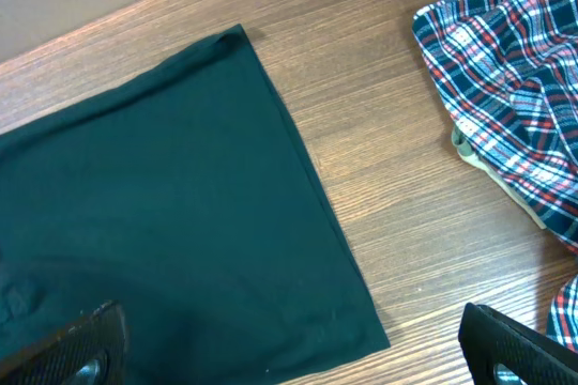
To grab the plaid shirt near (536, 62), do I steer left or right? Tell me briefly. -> Right, judging by the image.
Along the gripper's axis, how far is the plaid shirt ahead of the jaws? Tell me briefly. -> 0.316 m from the fingertips.
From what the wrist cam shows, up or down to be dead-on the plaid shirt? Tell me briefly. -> Up, toward the plaid shirt.
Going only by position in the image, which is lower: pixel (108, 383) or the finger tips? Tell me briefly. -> Pixel (108, 383) is lower in the image.
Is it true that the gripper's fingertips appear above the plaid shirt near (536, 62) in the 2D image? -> No.
